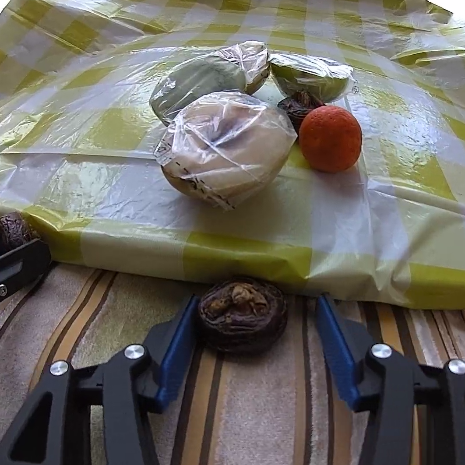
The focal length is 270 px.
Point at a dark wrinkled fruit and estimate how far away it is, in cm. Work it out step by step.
Location: (242, 313)
Edges: (199, 316), (287, 316)
Size in pixels = 287 - 199 = 88 px
Real size ≈ 3.5 cm
Distance from the camera = focal length * real size / size in pixels = 270 * 3.5 / 88 = 10.7 cm
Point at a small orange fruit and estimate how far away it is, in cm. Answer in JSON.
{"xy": [329, 134], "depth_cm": 13.3}
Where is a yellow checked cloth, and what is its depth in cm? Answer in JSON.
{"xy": [451, 213], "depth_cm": 14.9}
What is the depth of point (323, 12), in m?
0.398
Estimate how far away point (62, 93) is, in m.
0.214
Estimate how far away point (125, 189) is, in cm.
13.7
